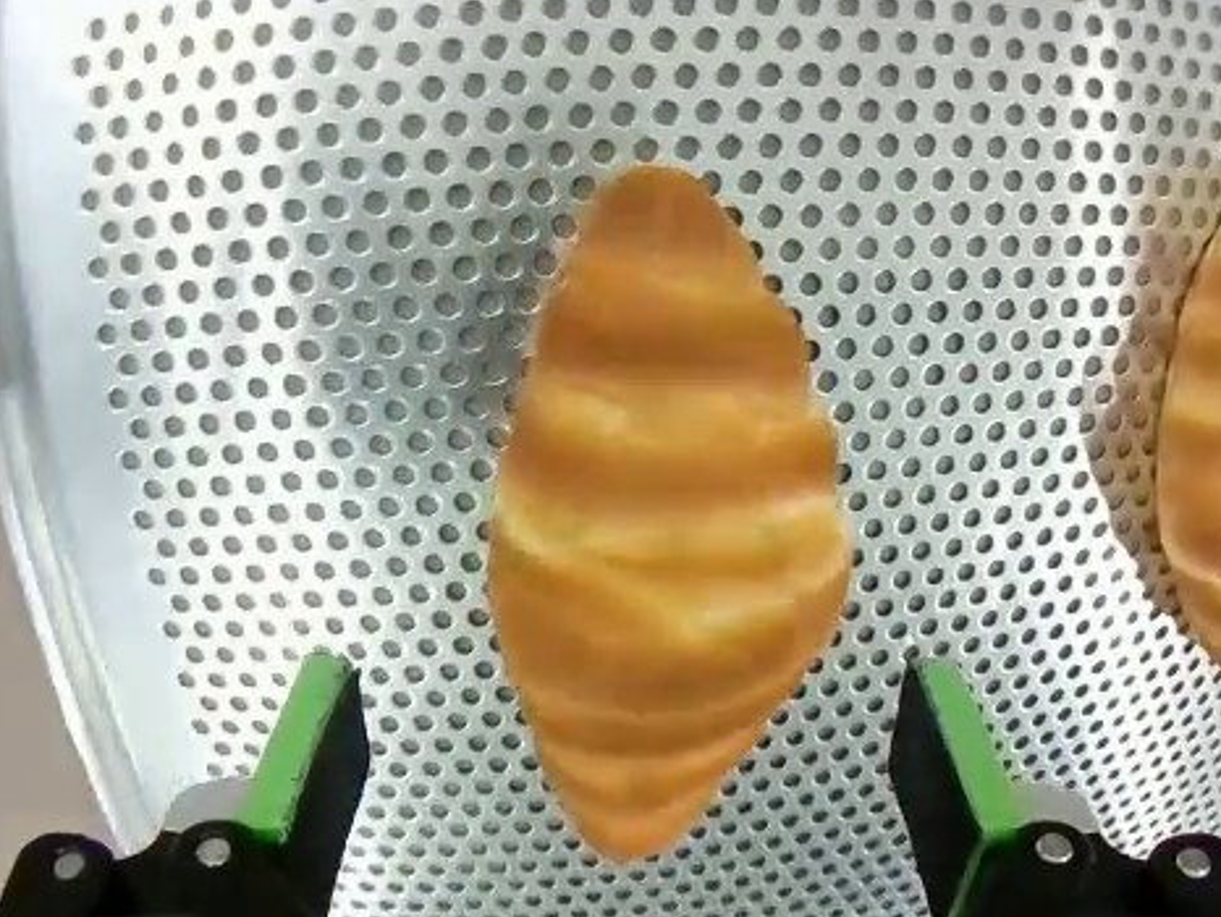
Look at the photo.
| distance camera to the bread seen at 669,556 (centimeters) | 15 |
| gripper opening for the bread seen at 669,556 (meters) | 0.06 |
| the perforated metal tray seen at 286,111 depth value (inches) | 7 |
